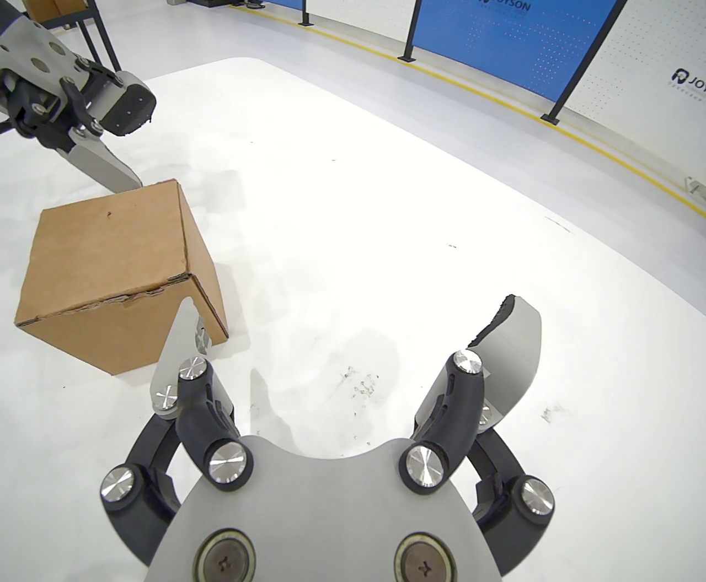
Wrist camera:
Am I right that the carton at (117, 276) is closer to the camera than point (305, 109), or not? Yes
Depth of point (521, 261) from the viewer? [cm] 25.5 centimetres
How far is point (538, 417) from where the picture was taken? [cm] 18.1 centimetres
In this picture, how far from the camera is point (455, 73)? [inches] 81.1 inches
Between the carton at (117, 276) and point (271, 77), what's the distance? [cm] 48.0 centimetres
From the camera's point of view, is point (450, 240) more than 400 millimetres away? No
